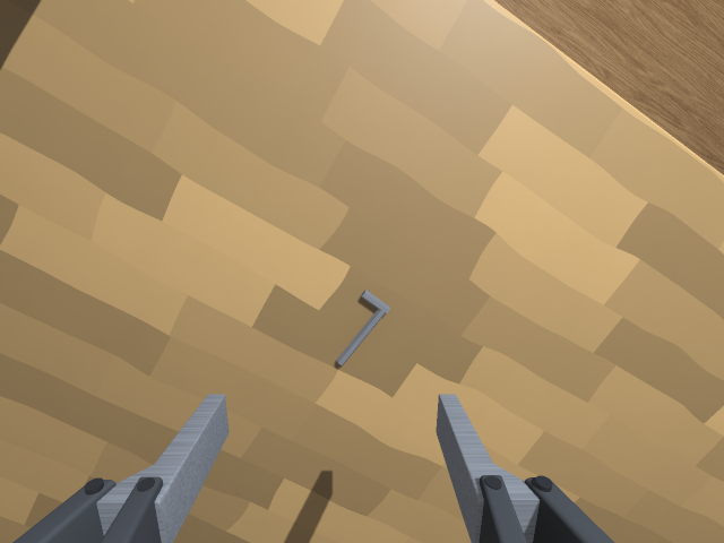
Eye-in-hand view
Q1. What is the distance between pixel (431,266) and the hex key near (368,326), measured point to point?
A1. approximately 0.061 metres

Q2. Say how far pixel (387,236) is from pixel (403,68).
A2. approximately 0.103 metres

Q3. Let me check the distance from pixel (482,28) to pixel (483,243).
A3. approximately 0.129 metres

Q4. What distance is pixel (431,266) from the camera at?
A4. approximately 0.244 metres

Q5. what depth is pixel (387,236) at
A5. approximately 0.238 metres

